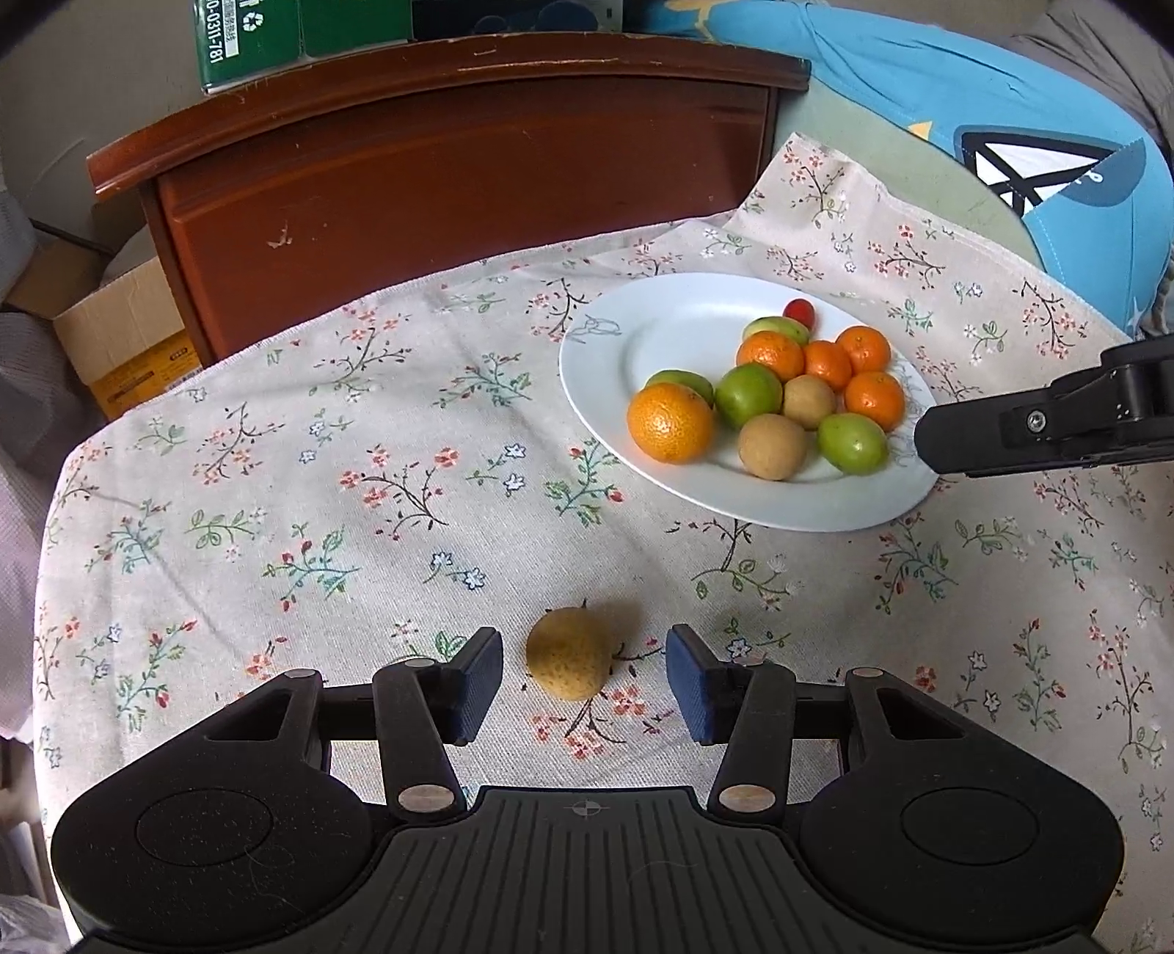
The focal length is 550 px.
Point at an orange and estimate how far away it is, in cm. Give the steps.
Pixel: (670, 419)
Endpoints: (627, 423), (713, 423)
Span in the image = 713 - 627 = 86 px
Actual span: about 3.3 cm
Distance from the camera = focal length * actual span / span in the image = 550 * 3.3 / 86 = 21.1 cm
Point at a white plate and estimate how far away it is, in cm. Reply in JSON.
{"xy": [658, 323], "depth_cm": 29.8}
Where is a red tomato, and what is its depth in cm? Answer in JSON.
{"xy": [800, 310], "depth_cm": 29.1}
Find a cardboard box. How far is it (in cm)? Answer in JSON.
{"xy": [148, 339], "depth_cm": 32.4}
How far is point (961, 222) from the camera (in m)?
0.271
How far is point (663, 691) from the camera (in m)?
0.171
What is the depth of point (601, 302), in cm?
29.4
